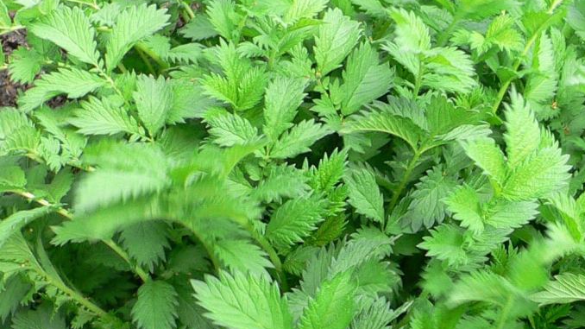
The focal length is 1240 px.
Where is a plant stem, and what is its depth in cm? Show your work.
Location: (404, 180)
Edges: (388, 213), (419, 150)
Apparent span = sqrt((419 - 388)^2 + (213 - 150)^2) = 70 px
Actual span: about 4.5 cm
Depth = focal length * actual span / apparent span = 1240 * 4.5 / 70 = 79.7 cm
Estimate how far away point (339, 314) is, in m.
0.658
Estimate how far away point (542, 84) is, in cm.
80.0
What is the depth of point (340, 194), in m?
0.752
